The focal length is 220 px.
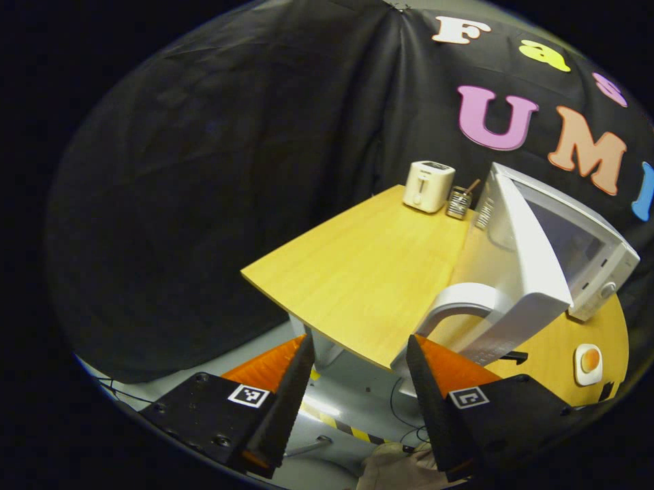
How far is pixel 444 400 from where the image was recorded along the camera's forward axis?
5.9 cm

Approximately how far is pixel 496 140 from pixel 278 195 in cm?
80.7

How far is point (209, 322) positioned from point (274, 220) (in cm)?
47.2

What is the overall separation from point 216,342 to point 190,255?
0.46m

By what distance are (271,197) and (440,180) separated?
507 mm

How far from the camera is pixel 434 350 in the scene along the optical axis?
105 mm

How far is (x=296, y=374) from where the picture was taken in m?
0.10

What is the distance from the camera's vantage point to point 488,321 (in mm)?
88

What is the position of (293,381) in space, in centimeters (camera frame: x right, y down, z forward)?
(-2.1, 7.9, 9.0)

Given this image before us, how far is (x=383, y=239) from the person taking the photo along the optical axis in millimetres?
491

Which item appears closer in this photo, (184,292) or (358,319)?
(358,319)

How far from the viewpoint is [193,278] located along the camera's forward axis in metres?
0.54

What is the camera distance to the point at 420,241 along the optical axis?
49.2 centimetres

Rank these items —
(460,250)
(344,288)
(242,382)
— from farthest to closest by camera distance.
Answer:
(460,250) > (344,288) > (242,382)

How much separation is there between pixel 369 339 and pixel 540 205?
41.1 centimetres

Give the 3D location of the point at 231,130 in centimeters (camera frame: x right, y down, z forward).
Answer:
(-24.9, -31.6, 42.9)

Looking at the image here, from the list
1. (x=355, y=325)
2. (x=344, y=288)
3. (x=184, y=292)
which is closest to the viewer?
(x=355, y=325)

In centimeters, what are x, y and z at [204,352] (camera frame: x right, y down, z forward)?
(-52.4, 48.3, 68.0)

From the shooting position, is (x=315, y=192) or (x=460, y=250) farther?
(x=315, y=192)

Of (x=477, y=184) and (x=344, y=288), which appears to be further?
(x=477, y=184)

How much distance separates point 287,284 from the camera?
1.194 feet

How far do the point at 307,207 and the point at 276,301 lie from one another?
47.1 centimetres

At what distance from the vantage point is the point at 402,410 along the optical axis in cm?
63.8
